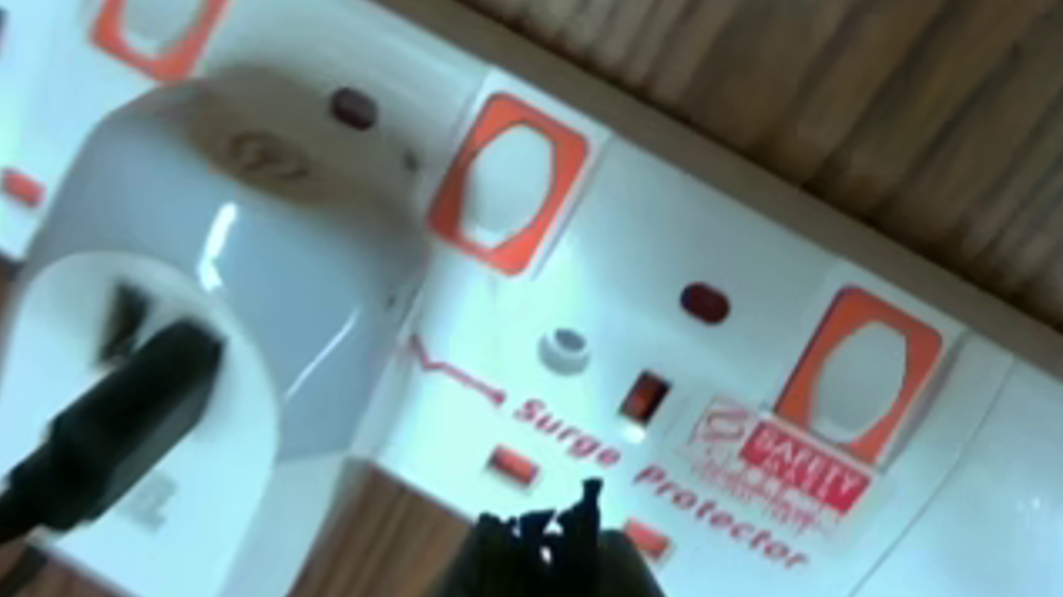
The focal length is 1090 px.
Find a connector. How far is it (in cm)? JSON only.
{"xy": [132, 417], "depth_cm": 11.2}
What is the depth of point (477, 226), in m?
0.150
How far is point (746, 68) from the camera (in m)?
0.159
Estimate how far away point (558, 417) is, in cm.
16.0
